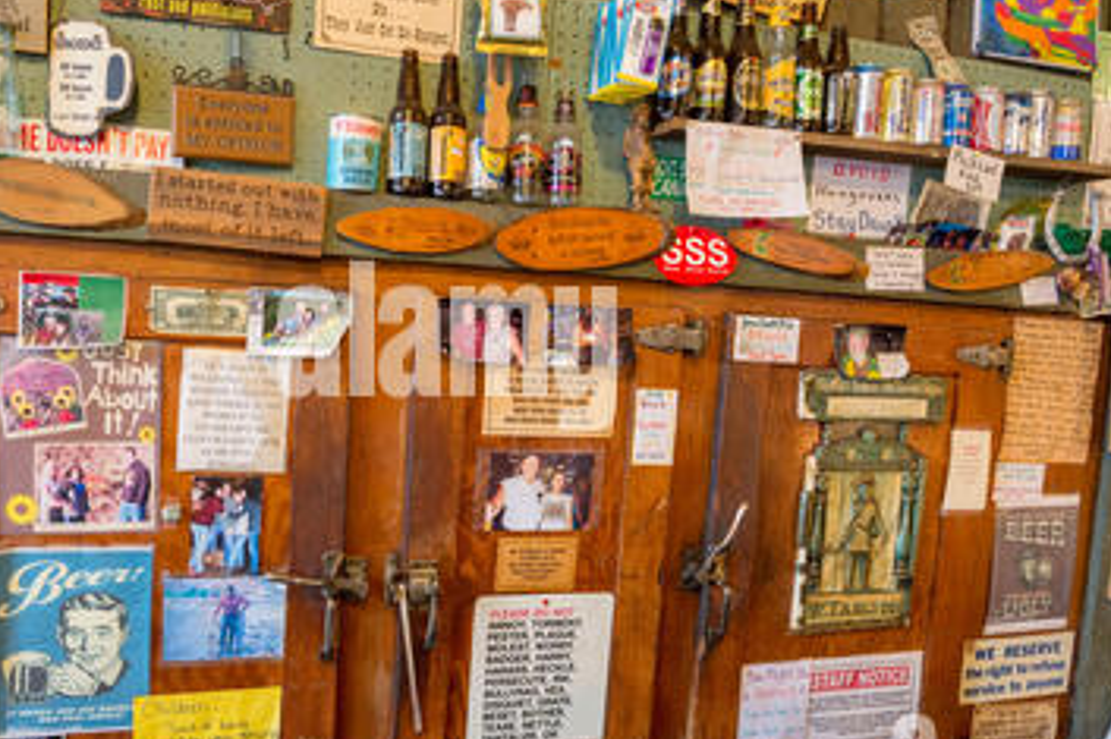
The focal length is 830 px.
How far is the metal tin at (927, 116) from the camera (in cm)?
202.7
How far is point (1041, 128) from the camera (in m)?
2.152
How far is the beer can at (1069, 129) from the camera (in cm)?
216.6
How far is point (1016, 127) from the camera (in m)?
2.133
